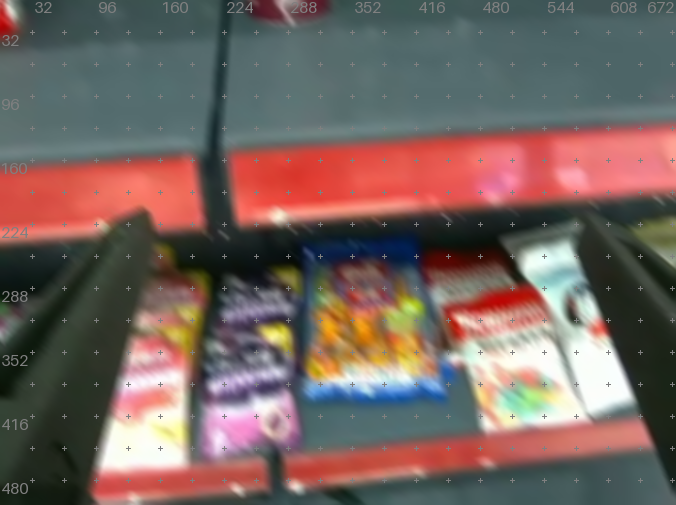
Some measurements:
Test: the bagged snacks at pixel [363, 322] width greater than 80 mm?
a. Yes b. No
a
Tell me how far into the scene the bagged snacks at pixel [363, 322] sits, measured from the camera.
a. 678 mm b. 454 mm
a
